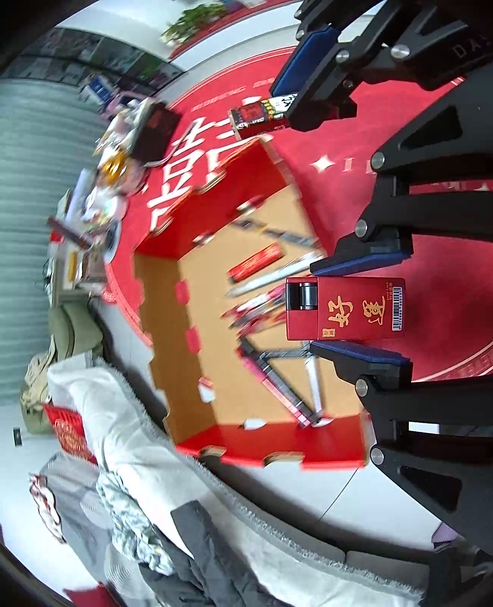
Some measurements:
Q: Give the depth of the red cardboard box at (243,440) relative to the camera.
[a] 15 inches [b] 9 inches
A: [b]
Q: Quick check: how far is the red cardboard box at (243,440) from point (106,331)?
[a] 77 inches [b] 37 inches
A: [a]
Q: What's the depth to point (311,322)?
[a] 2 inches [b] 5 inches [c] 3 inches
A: [b]
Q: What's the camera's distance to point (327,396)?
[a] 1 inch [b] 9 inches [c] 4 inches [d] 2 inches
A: [b]
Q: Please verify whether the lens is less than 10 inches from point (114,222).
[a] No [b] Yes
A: [a]
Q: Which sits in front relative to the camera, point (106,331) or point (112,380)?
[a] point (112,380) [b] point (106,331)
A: [a]
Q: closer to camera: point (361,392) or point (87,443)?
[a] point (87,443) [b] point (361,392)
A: [b]
